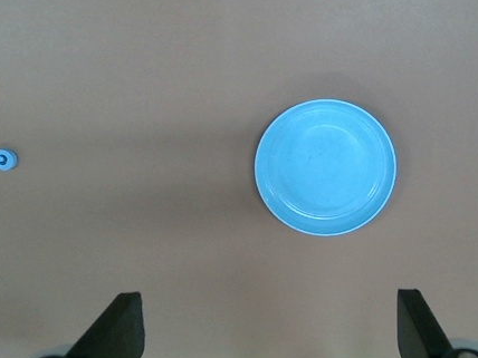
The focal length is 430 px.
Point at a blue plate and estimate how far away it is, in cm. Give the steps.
Pixel: (325, 166)
Opposite edges: (254, 167), (395, 167)
Size in pixels = 395 − 254 = 141 px
Real size ≈ 19.7 cm
Distance = focal length × real size / size in pixels = 430 × 19.7 / 141 = 60.1 cm
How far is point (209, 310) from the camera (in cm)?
67.6
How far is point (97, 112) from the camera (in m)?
0.623
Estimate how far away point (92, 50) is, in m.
0.607
